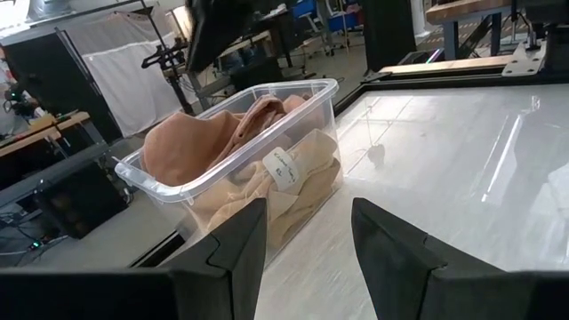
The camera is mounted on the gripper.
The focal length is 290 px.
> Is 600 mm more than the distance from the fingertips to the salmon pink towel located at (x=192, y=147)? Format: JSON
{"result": true}
